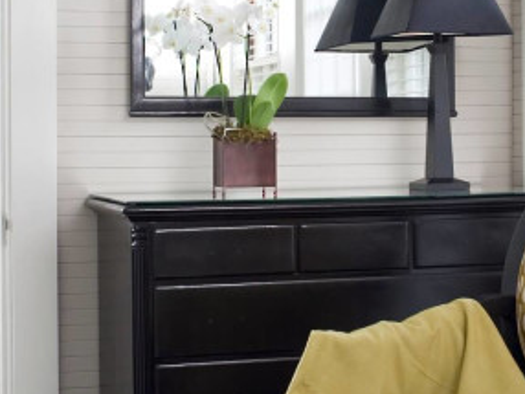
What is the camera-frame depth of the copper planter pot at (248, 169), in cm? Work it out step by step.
Edge pixels: (211, 165), (277, 165)
Physical size across the line of sight ≈ 17.5 cm
Size in pixels = 277 − 211 = 66 px
Focal length ≈ 1340 px
Distance = focal length × physical size ÷ size in pixels = 1340 × 17.5 ÷ 66 = 355.3 cm
